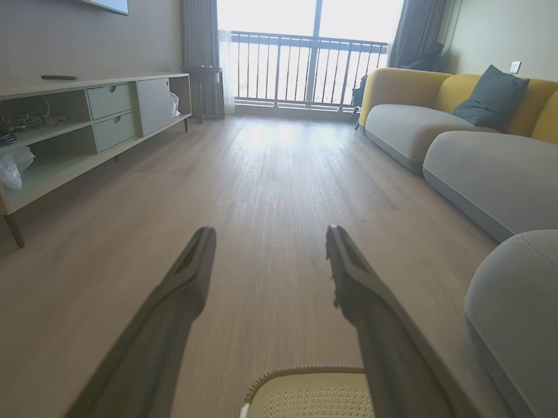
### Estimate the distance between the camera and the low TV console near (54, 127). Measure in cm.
about 110.2 cm

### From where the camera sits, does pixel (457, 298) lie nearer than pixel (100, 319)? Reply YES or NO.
NO

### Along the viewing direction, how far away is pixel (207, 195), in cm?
about 143.8 cm

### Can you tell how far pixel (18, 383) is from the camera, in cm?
about 57.9 cm

